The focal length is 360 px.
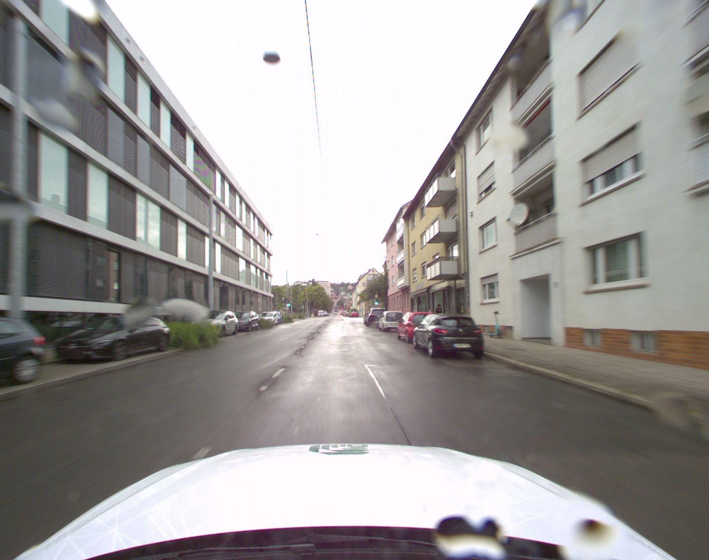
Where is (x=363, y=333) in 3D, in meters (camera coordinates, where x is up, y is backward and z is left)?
(-3.55, -23.50, -0.52)

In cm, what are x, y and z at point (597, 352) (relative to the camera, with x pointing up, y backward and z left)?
(-217, -1097, -717)

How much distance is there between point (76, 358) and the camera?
1007 cm

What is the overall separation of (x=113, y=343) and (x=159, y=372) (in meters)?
2.95

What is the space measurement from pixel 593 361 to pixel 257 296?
151 feet

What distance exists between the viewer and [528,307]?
15.6 meters

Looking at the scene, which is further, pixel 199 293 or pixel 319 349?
pixel 199 293

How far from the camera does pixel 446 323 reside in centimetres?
1212

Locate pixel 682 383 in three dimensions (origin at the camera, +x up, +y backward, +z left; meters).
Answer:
(-1.89, -6.82, -5.97)

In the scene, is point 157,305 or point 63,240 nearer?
point 63,240

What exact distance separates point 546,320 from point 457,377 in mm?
9257

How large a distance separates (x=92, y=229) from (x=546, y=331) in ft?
68.4

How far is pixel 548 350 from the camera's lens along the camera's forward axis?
39.5ft

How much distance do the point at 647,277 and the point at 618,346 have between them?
6.74 ft

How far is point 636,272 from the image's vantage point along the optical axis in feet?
32.8

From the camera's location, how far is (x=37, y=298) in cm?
1307

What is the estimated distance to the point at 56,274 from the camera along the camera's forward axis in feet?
47.2

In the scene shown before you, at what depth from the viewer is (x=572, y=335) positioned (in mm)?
12244

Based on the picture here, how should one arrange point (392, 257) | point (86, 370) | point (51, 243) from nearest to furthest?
point (86, 370)
point (51, 243)
point (392, 257)

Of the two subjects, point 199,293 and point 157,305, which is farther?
point 199,293

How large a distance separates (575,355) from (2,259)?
19.1 metres

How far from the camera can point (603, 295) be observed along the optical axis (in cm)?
1096

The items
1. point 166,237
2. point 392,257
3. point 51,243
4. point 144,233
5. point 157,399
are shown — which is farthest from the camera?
point 392,257
